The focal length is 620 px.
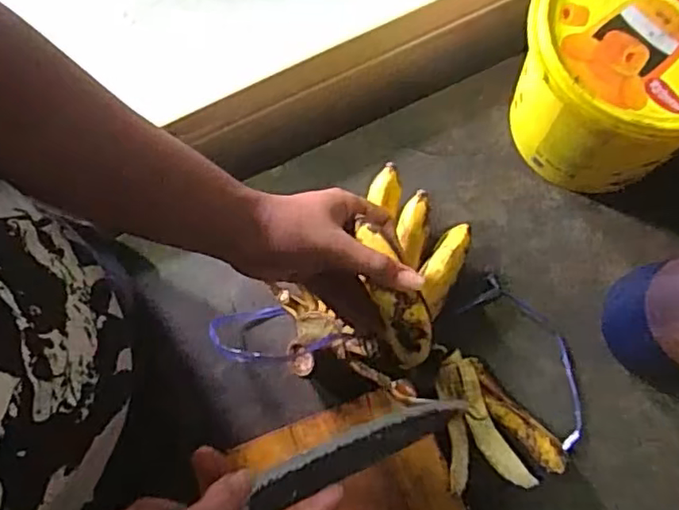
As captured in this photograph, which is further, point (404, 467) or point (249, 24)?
point (249, 24)

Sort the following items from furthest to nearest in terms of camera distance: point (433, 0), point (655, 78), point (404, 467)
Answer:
point (433, 0), point (404, 467), point (655, 78)

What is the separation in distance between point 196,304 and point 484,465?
0.28 meters

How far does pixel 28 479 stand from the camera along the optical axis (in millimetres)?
278

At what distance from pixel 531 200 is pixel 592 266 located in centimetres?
8.0

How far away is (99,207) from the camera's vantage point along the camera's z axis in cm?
38.1

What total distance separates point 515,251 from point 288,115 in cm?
26.0

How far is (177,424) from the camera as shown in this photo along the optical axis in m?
0.52

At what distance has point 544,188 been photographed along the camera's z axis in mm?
570

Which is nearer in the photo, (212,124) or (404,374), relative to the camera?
(404,374)

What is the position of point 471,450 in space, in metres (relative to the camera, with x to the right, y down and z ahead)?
(0.107, 0.159, 0.507)

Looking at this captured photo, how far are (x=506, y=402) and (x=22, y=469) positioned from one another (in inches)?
14.54

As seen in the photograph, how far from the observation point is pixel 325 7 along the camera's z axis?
57.3 centimetres

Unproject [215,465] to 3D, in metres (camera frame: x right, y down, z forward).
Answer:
(-0.069, 0.118, 0.348)

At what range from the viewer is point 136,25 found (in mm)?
581

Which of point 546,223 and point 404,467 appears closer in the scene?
point 404,467

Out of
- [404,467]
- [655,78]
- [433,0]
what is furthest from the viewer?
[433,0]

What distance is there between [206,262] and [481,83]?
0.32 m

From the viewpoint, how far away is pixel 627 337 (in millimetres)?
519

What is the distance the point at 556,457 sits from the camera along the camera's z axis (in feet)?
1.64

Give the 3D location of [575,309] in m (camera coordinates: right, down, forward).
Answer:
(0.206, 0.048, 0.542)

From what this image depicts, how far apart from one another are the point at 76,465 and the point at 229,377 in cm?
24.0

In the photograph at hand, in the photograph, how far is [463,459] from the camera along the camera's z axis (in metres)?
0.51
